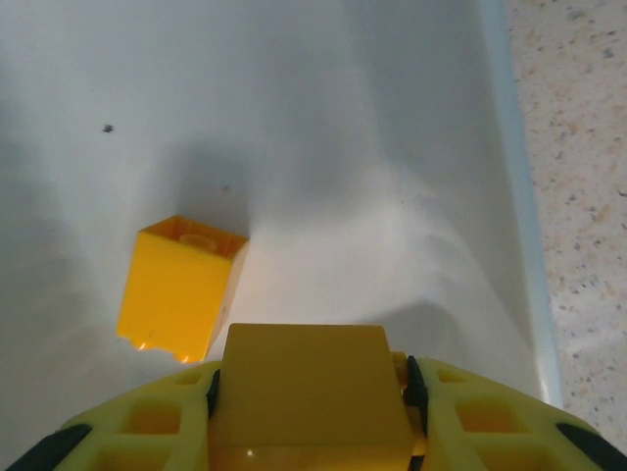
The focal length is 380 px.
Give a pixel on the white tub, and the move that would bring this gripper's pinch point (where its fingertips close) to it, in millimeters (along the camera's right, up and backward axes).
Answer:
(421, 147), offset (39, 69, -51)

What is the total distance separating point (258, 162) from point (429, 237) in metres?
0.073

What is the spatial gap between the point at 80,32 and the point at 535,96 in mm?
169

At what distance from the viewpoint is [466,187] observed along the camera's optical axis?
5.85 inches

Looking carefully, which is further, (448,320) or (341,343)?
(448,320)

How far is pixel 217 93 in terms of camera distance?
14.1cm

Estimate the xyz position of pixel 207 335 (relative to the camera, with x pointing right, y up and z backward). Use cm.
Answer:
(-3.6, -3.2, -12.8)

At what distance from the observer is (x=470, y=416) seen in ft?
0.220

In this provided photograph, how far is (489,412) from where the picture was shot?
0.066 m

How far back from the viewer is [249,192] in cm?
14.9

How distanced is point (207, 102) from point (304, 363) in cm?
10.5

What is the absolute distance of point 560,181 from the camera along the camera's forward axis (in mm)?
151

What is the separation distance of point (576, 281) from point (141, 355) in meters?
0.188

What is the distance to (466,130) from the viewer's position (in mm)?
145

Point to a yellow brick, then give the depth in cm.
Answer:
(302,378), 7.7 cm

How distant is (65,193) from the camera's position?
0.148m

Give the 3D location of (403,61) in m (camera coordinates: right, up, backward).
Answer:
(0.032, 0.064, -0.138)

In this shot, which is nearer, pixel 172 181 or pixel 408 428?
pixel 408 428

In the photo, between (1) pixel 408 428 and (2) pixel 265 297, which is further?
(2) pixel 265 297
